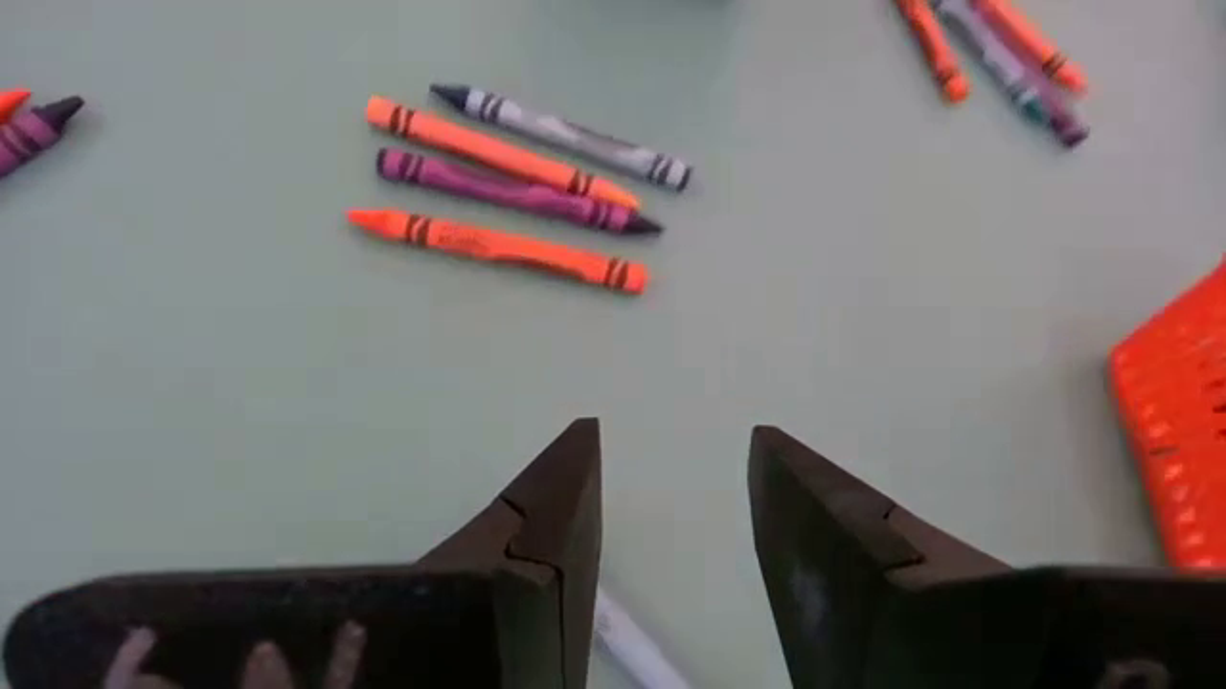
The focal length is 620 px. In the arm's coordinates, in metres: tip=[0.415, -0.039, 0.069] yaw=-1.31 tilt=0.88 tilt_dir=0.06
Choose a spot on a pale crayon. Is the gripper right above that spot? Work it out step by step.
Pale crayon: pixel (629, 647)
Where the gripper would land: (606, 530)
Offset right in the picture ≈ 0.005 m
Offset up in the picture ≈ -0.028 m
Picture right, in the arm's axes = (cos(yaw), sin(yaw)) = (cos(-1.31), sin(-1.31)) = (0.258, -0.966)
Picture up, in the arm's axes = (-sin(yaw), cos(yaw)) = (0.966, 0.258)
Move = offset right * picture right + offset up * picture up = 0.005 * (0.258, -0.966) + (-0.028) * (0.966, 0.258) = (-0.026, -0.012) m
Goal = tip + move = (0.415, -0.039) + (-0.026, -0.012) = (0.389, -0.051) m
Distance to move = sqrt((-0.026)^2 + (-0.012)^2) = 0.029 m
Lined up (within 0.02 m)? 0.029 >= 0.02, so no
